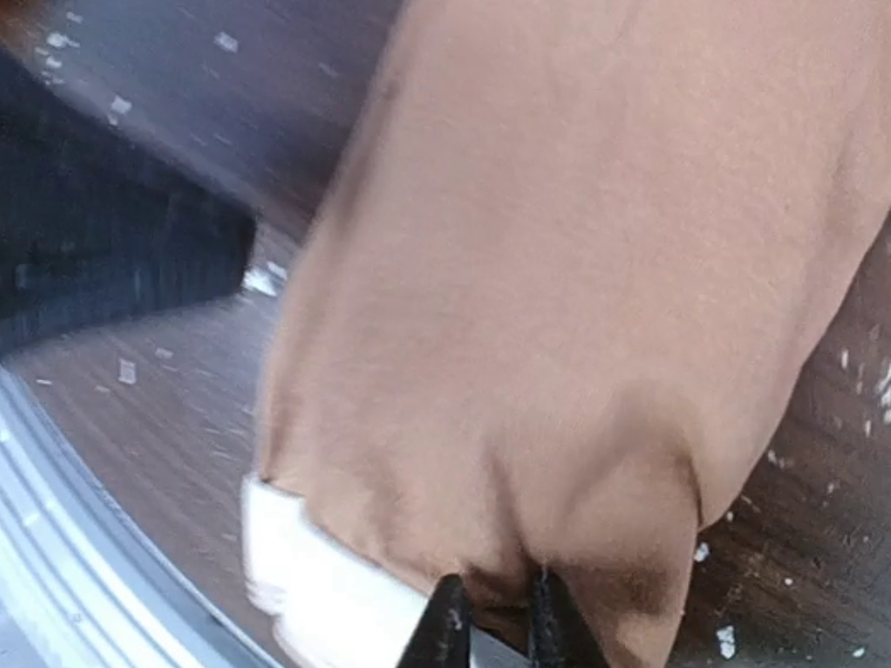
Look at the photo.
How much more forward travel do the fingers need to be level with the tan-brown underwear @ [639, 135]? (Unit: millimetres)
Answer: 36 mm.
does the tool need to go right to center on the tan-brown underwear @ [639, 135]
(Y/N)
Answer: Y
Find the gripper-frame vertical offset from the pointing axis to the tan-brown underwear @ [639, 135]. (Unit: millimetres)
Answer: Up by 73 mm.
